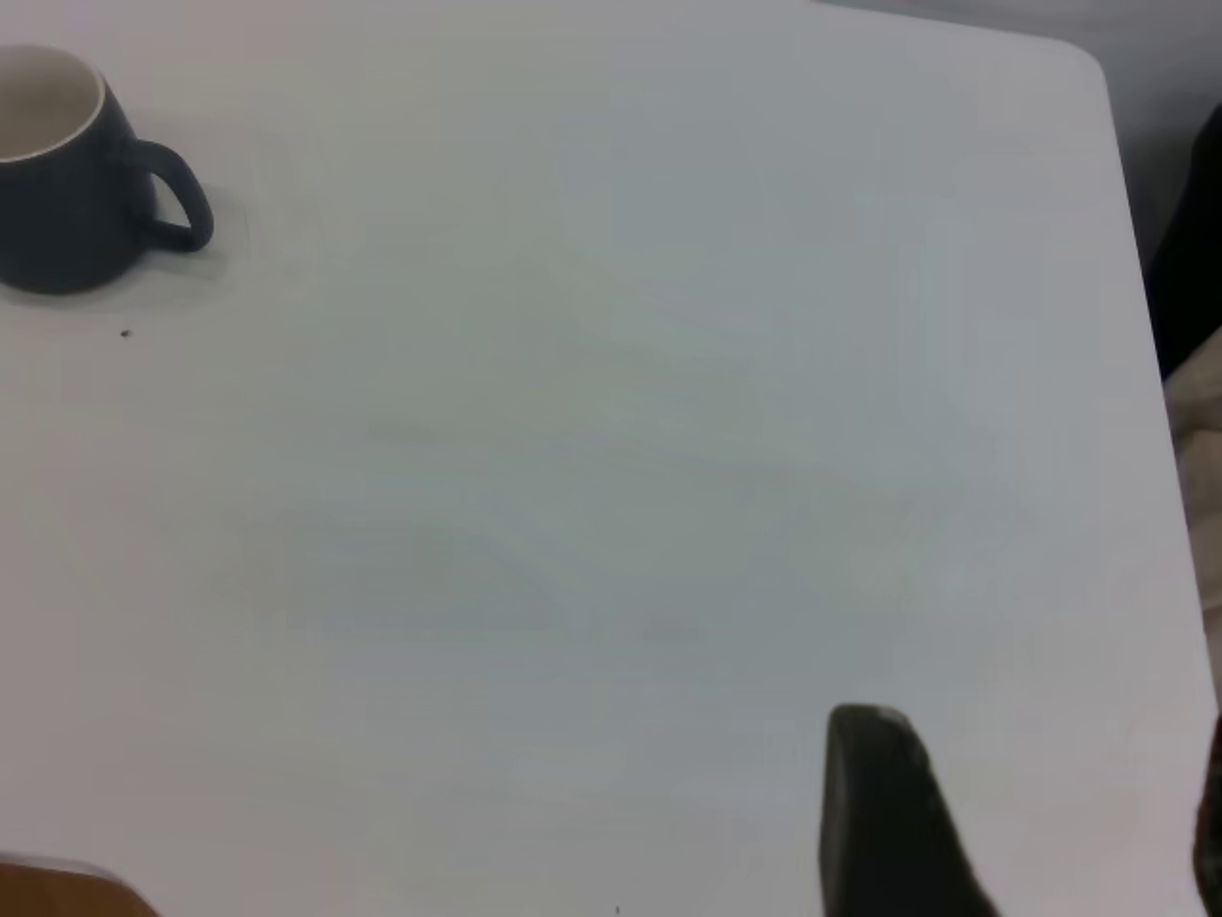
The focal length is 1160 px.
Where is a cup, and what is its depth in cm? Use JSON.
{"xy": [60, 213], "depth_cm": 51.2}
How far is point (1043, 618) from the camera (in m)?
0.529
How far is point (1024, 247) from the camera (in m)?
0.644
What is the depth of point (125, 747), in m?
0.459
